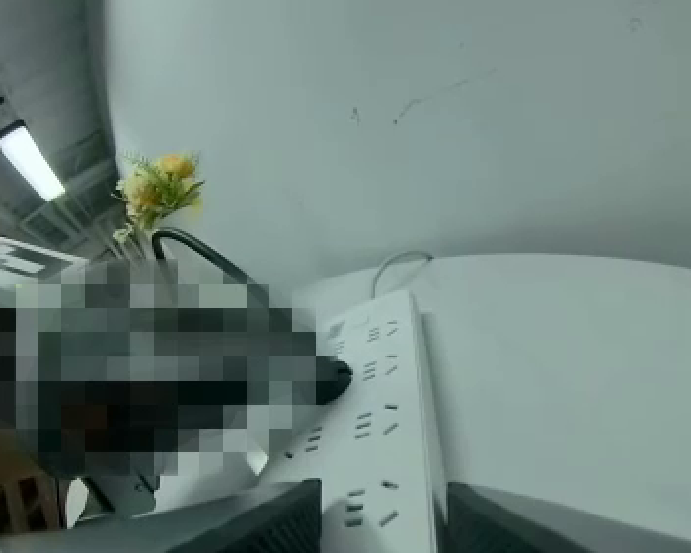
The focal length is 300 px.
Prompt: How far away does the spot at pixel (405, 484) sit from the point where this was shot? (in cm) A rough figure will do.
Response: Approximately 9 cm.

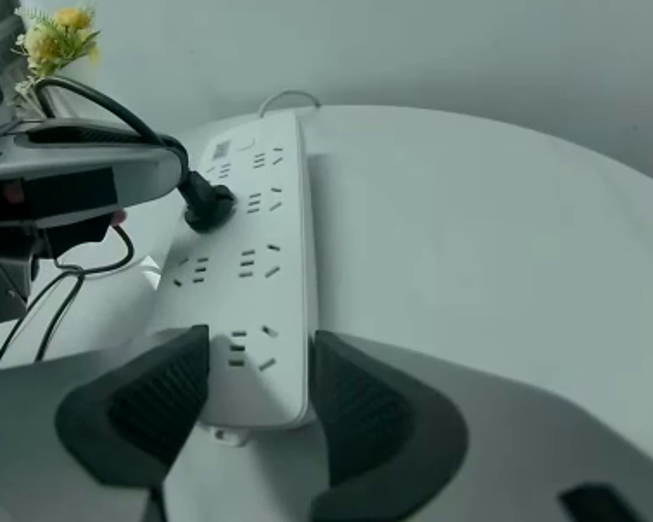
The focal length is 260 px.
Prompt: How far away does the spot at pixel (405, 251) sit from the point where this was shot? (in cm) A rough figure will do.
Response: Approximately 18 cm.

